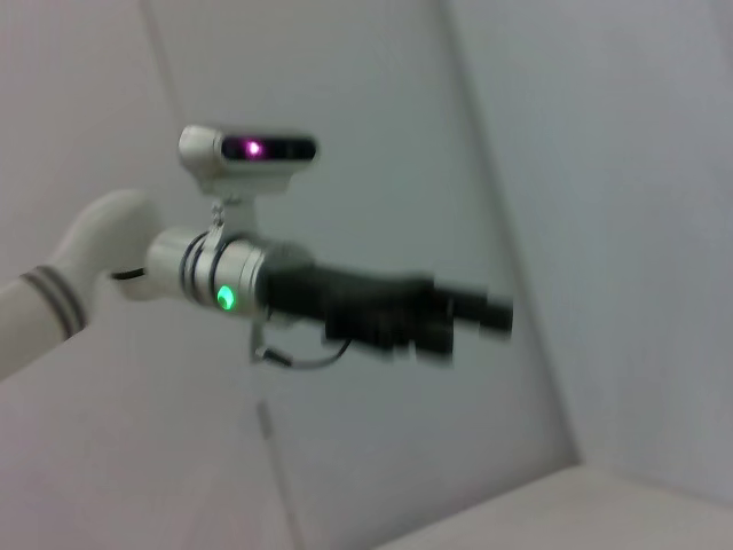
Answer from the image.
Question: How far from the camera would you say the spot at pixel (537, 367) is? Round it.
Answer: 92 centimetres.

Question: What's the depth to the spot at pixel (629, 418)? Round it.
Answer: Somewhere near 80 centimetres.

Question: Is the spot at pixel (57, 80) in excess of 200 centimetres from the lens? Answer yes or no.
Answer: No.

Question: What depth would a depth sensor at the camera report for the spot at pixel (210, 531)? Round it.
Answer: Depth: 80 centimetres.

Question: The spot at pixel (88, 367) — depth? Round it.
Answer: I'd estimate 77 centimetres.

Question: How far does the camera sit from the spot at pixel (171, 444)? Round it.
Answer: The camera is 79 centimetres from the spot at pixel (171, 444).

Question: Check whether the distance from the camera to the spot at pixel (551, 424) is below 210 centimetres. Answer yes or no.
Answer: Yes.

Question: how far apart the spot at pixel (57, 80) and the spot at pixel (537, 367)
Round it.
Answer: Best guess: 67 centimetres.

